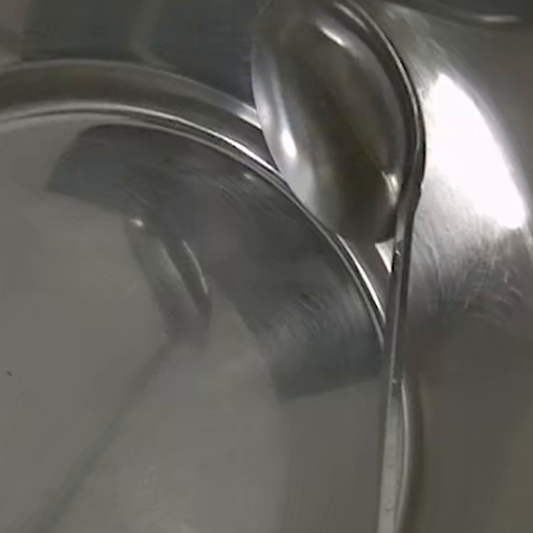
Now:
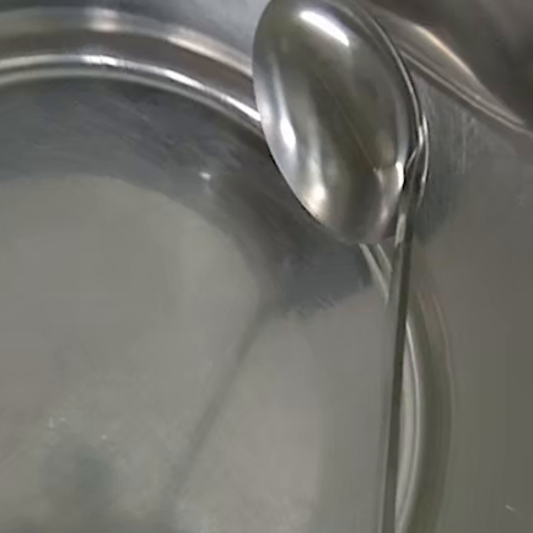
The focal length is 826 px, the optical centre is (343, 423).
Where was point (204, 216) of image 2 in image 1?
[243, 283]
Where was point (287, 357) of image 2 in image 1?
[297, 412]
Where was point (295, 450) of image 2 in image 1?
[292, 496]
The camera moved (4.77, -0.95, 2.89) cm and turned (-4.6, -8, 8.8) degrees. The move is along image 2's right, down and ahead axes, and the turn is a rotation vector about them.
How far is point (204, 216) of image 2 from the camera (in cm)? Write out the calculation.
Same point in image 1: (243, 283)
Lens distortion: small, but non-square pixels can throw off triangulation
Depth ~ 31.1 cm
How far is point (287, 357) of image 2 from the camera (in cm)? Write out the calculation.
Same point in image 1: (297, 412)
Lens distortion: small
With the camera's turn undone = (297, 412) rotated by (4.6, 8, -8.8) degrees = (406, 344)
Disparity in x = 406 - 287 = 119 px
Pixels from centre = 406 - 343 = 63 px
Depth = (focal length * move right - pixels from centre * move ahead) / disparity = (826 * 4.77 - 63 * 2.89) / 119 = (3940.02 - 182.07) / 119 = 3757.95 / 119 = 31.6 cm
